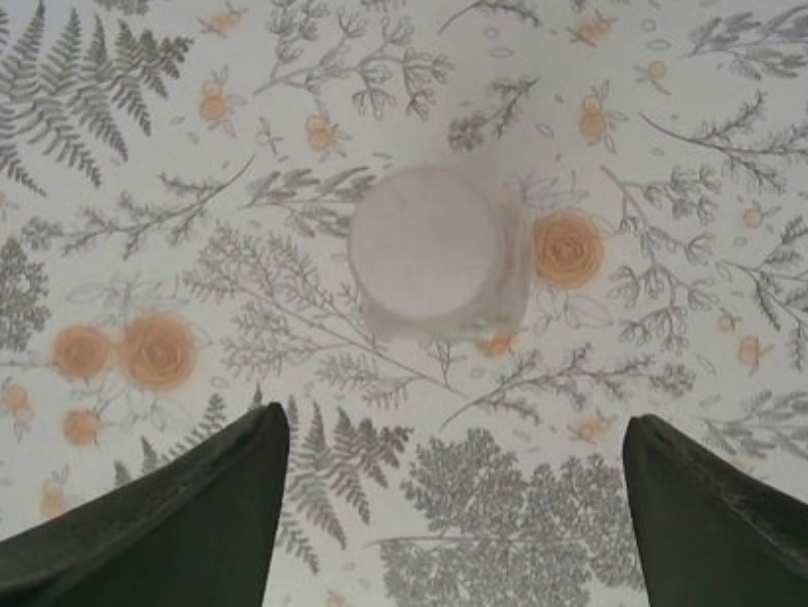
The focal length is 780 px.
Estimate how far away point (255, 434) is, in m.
0.13
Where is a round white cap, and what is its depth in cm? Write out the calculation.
Location: (426, 235)
Edges: (349, 258), (501, 231)
Apparent size = sqrt((501 - 349)^2 + (258 - 231)^2) = 154 px
Physical size: about 3.8 cm
Depth = focal length * physical size / apparent size = 780 * 3.8 / 154 = 19.2 cm
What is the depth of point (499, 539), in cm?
39.8
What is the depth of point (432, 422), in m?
0.40
